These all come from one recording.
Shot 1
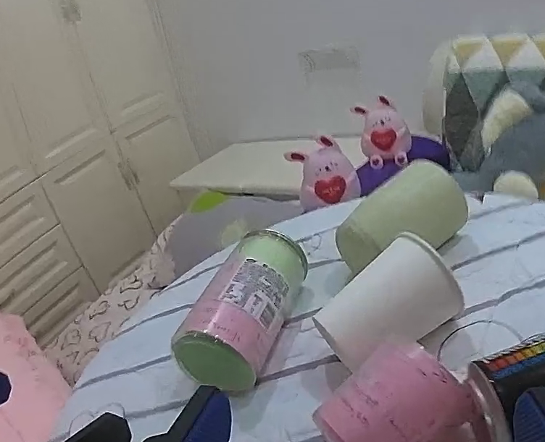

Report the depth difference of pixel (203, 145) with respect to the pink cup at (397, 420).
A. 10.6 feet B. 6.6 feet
B. 6.6 feet
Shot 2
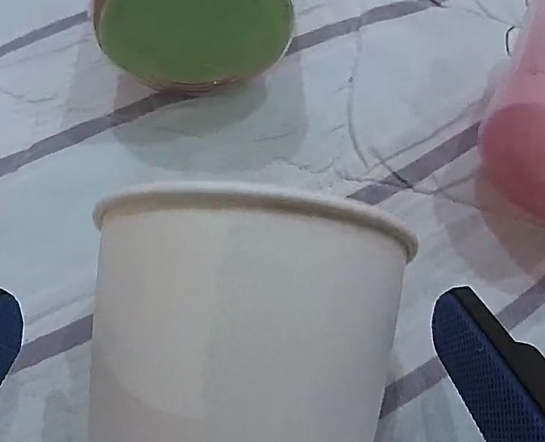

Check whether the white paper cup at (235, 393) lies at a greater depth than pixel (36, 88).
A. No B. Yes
A. No
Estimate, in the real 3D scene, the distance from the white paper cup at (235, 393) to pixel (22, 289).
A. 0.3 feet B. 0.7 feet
A. 0.3 feet
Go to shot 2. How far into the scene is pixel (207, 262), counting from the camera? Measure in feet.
0.3 feet
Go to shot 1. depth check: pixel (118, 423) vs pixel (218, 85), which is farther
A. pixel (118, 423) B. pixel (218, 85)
B. pixel (218, 85)
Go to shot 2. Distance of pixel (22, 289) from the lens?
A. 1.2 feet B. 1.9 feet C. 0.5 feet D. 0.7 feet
C. 0.5 feet
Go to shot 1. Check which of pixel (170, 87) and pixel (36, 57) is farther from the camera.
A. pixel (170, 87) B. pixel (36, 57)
A. pixel (170, 87)
